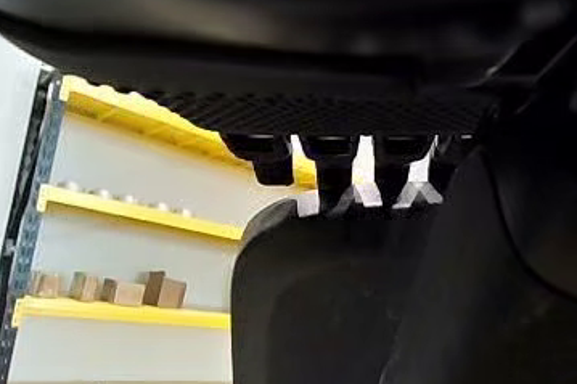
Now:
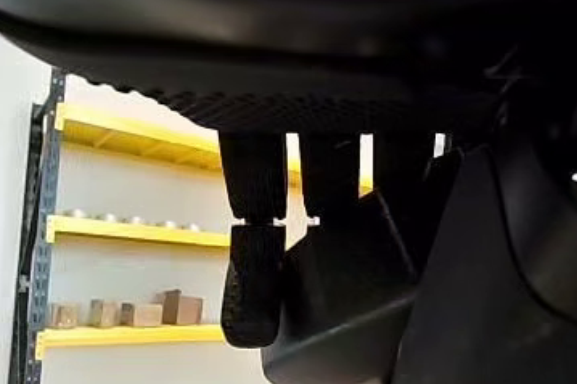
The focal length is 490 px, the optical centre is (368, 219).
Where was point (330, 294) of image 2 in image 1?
moved
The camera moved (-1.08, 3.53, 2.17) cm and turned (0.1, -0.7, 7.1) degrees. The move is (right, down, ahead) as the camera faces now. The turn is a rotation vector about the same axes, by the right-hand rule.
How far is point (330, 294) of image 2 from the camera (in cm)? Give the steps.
Match in image 1: it moved, so can't triangulate
Depth by eye ≈ 11.0 cm
